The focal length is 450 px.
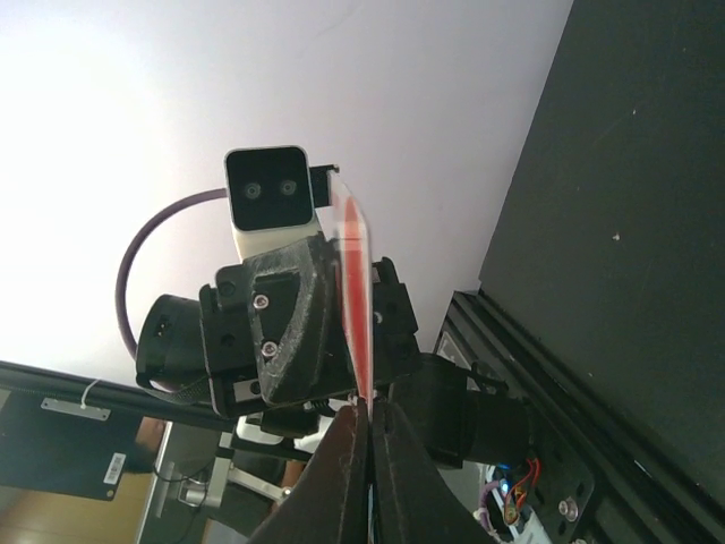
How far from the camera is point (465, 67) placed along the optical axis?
2.032 feet

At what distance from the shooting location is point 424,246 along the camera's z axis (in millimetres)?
689

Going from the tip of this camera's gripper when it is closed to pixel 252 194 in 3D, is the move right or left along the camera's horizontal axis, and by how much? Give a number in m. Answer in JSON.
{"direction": "left", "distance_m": 0.056}

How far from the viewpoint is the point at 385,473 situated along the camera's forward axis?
6.7 cm

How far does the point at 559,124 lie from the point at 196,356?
0.460m

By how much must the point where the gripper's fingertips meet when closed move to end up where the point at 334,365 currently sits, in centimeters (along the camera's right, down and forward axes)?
(-1.3, 0.7, 10.1)

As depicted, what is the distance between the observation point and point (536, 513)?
1.191 ft

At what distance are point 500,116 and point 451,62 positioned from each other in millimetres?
103

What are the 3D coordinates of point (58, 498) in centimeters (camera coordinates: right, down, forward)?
(-54.2, 40.6, 79.3)

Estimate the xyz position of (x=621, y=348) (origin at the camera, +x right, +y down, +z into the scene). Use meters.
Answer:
(0.196, 0.056, 0.328)

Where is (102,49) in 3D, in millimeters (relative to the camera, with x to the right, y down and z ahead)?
(-331, -290, 568)

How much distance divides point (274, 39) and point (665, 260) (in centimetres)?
52.8

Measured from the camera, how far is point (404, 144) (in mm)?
644

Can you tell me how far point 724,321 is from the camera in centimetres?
25.4

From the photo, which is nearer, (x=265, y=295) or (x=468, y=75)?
(x=265, y=295)

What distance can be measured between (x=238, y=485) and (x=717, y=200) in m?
1.328

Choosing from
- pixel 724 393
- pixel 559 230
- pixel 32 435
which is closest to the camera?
pixel 724 393

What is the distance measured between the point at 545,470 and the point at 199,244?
52.4 centimetres

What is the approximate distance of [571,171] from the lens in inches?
17.79

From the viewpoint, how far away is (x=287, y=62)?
600 mm

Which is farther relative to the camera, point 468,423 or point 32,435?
point 32,435

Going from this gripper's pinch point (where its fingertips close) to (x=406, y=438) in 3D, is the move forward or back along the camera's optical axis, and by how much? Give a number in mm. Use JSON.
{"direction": "back", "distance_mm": 19}

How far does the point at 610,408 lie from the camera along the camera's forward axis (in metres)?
0.325

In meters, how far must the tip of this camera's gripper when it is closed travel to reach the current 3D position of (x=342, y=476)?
0.031

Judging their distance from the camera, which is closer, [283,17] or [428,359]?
[428,359]

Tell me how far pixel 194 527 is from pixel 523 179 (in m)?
0.855

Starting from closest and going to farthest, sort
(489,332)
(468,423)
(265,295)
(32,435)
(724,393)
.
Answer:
(265,295)
(724,393)
(468,423)
(489,332)
(32,435)
